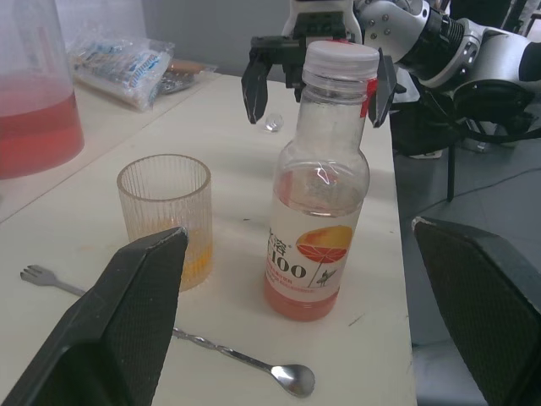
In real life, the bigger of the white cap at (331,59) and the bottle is the bottle.
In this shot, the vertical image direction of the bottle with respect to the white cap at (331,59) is down.
